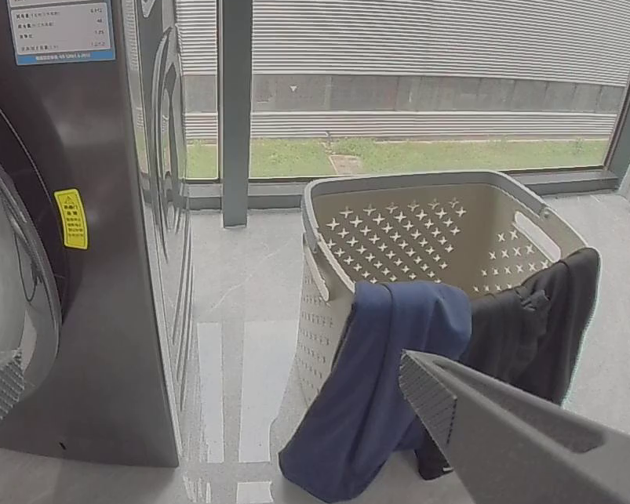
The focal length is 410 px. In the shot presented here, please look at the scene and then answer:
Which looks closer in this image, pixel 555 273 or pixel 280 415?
pixel 555 273

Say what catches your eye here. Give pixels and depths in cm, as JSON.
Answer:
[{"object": "laundry basket", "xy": [421, 232], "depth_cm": 73.4}, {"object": "blue garment", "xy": [374, 382], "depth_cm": 46.0}, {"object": "black garment", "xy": [537, 326], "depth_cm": 49.9}]

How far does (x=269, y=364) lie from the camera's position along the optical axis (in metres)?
0.771

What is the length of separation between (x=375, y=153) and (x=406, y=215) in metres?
0.577

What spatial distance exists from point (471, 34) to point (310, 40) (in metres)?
0.481

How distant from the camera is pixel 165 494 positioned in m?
0.553

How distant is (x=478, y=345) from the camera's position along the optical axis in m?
0.491

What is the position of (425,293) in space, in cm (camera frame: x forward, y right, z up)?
(43.1, 11.2, -4.4)

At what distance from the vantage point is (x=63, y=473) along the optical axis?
52.9 cm

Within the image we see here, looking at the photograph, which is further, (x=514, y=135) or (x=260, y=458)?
(x=514, y=135)

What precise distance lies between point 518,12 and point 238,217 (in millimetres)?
1005

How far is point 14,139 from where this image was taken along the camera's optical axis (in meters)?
0.213

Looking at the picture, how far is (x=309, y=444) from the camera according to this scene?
20.45 inches

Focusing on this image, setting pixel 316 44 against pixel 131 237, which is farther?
pixel 316 44

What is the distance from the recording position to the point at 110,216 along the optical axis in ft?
0.896

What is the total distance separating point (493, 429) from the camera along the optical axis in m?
0.089

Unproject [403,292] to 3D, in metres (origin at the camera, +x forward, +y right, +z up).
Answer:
(0.427, 0.089, -0.042)

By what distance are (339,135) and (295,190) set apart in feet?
0.665
